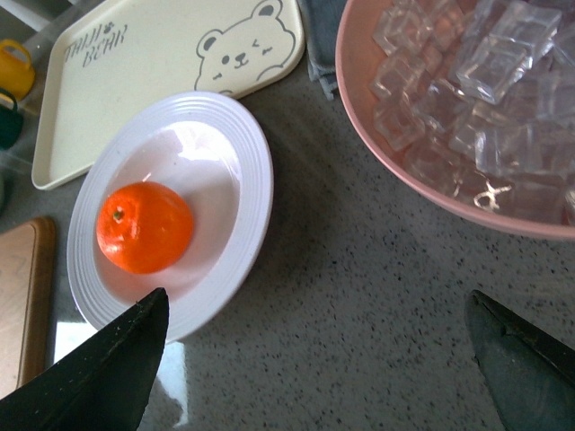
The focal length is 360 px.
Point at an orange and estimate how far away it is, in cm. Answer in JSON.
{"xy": [145, 224], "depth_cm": 25.6}
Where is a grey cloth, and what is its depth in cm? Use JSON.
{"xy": [320, 13], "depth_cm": 30.3}
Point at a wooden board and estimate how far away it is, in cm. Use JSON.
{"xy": [27, 246], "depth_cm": 39.5}
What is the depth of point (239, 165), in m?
0.27
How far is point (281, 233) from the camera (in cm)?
26.6
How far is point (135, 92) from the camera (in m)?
0.41
